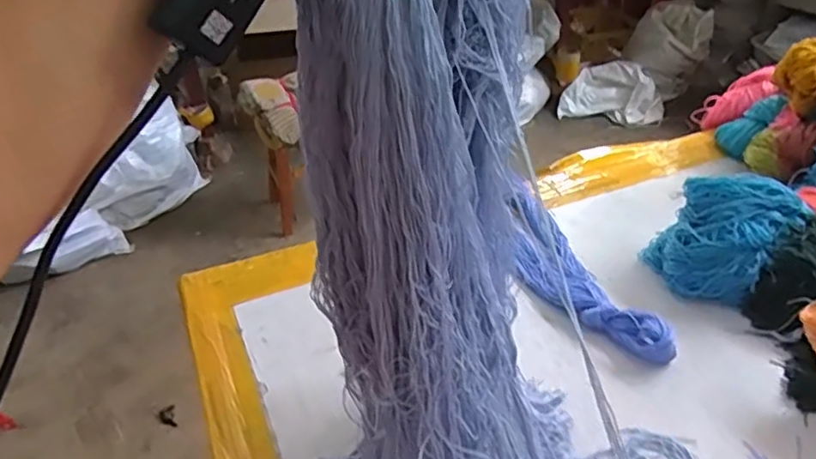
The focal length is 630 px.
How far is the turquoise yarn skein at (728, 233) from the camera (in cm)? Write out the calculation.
Edges: (772, 179), (676, 296)
Actual size ≈ 16.0 cm
Size in the image = sqrt((772 - 676)^2 + (296 - 179)^2) = 151 px
Depth = focal length * actual size / size in the image = 630 * 16.0 / 151 = 66.8 cm
